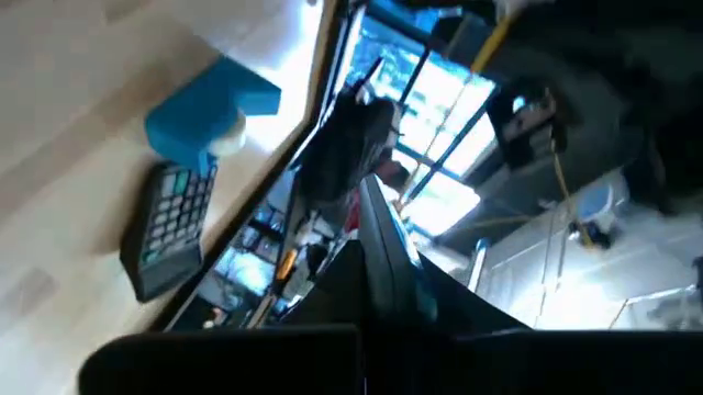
In this picture, how far from the camera is point x=535, y=362 (inches)? Answer in a sentence.
Its depth is about 1.5 inches.

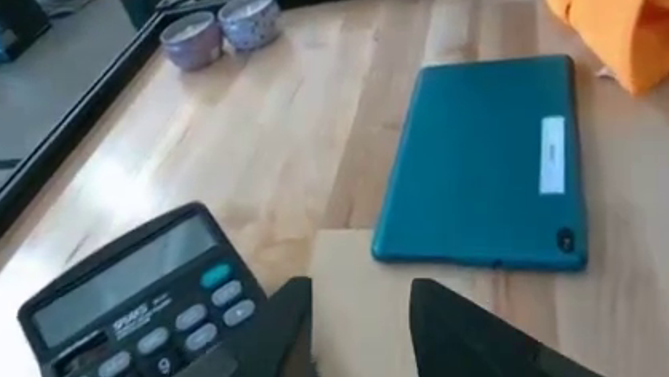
In this picture, how far from the camera is point x=393, y=67 (inches)? Answer in a sentence.
Its depth is about 17.6 inches.

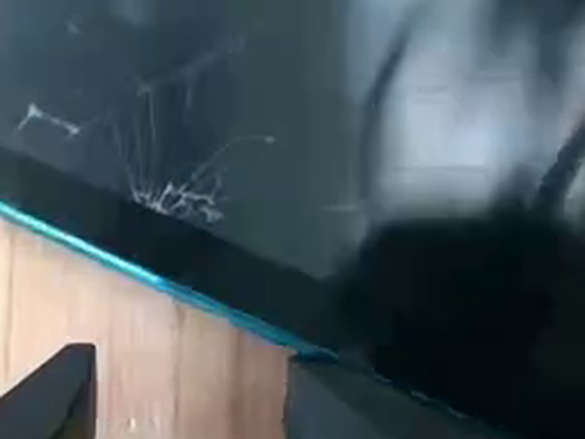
In this picture, how far from the camera is point x=193, y=5 (inches)? Answer in a sentence.
Its depth is about 4.8 inches.

